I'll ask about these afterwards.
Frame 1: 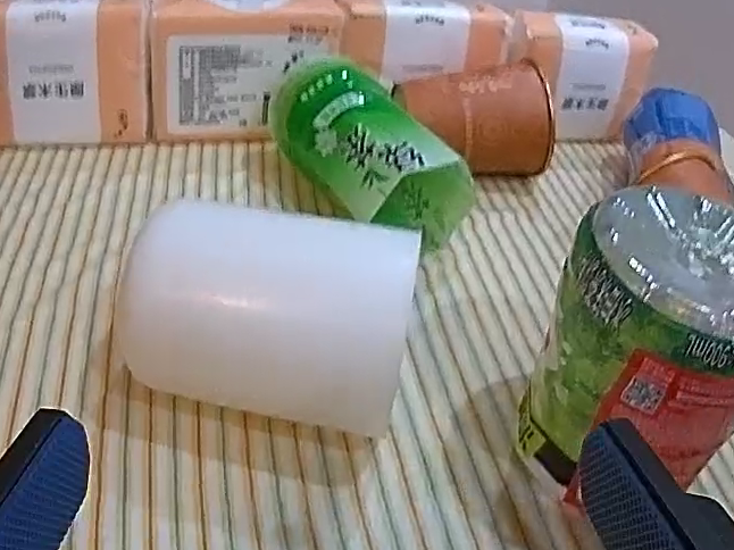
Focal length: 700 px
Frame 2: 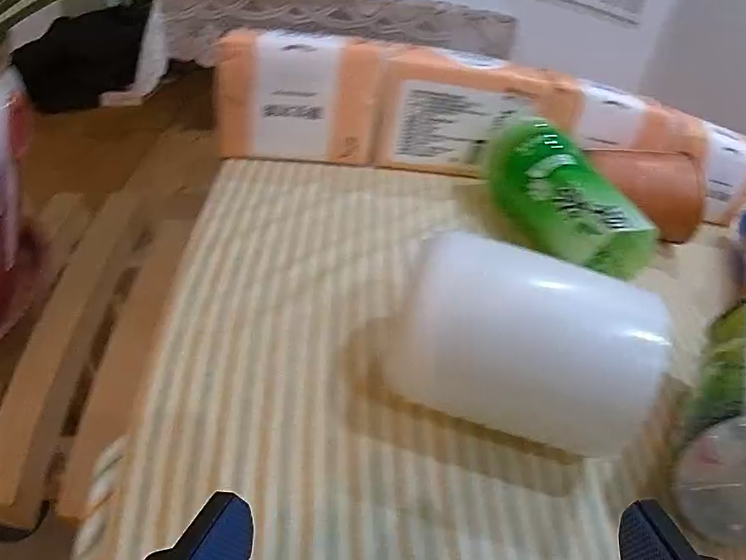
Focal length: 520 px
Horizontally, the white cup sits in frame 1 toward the left.
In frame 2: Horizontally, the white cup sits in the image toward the right.
